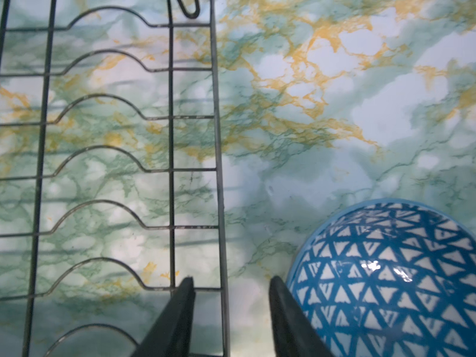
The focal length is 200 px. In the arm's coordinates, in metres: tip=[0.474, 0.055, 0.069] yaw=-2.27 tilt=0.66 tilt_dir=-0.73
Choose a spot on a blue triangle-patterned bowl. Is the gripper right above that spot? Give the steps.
Blue triangle-patterned bowl: at (394, 278)
Spot straight below the gripper: (224, 263)
Error right in the image ≈ 0.127 m
Error up in the image ≈ -0.010 m
Image right, in the arm's axes = (cos(yaw), sin(yaw)) = (cos(-2.27), sin(-2.27)) = (-0.644, -0.765)
Image up, in the arm's axes = (-sin(yaw), cos(yaw)) = (0.765, -0.644)
Move = error right * image right + error up * image up = 0.127 * (-0.644, -0.765) + (-0.010) * (0.765, -0.644) = (-0.089, -0.091) m
New position = tip + move = (0.474, 0.055) + (-0.089, -0.091) = (0.385, -0.036) m
Distance to move = sqrt((-0.089)^2 + (-0.091)^2) = 0.127 m
Lined up (within 0.02 m)? 0.127 >= 0.02, so no
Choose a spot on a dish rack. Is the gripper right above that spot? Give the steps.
Dish rack: at (1, 31)
Spot straight below the gripper: (224, 263)
Error right in the image ≈ -0.187 m
Error up in the image ≈ 0.168 m
Image right, in the arm's axes = (cos(yaw), sin(yaw)) = (cos(-2.27), sin(-2.27)) = (-0.644, -0.765)
Image up, in the arm's axes = (-sin(yaw), cos(yaw)) = (0.765, -0.644)
Move = error right * image right + error up * image up = -0.187 * (-0.644, -0.765) + 0.168 * (0.765, -0.644) = (0.249, 0.035) m
New position = tip + move = (0.474, 0.055) + (0.249, 0.035) = (0.723, 0.090) m
Distance to move = sqrt(0.249^2 + 0.035^2) = 0.251 m
Lined up (within 0.02 m)? 0.251 >= 0.02, so no
